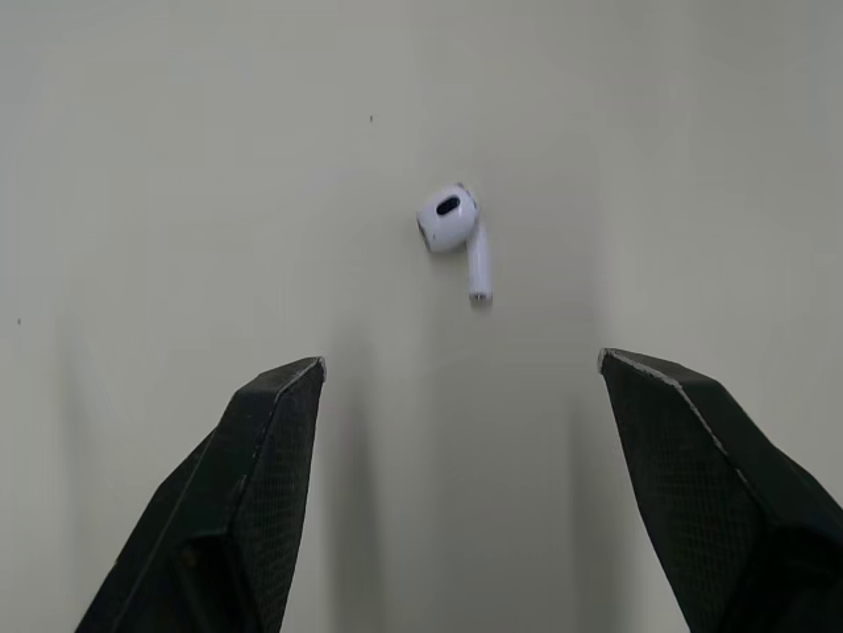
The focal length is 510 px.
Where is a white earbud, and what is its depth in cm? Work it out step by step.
Location: (449, 218)
Edge pixels: (439, 193), (482, 302)
Span in pixels = sqrt((482 - 439)**2 + (302 - 193)**2) = 117 px
Real span ~ 2.9 cm
Depth = focal length * real span / span in pixels = 510 * 2.9 / 117 = 12.6 cm
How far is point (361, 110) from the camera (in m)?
0.13
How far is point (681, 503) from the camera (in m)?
0.07
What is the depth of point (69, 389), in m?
0.13
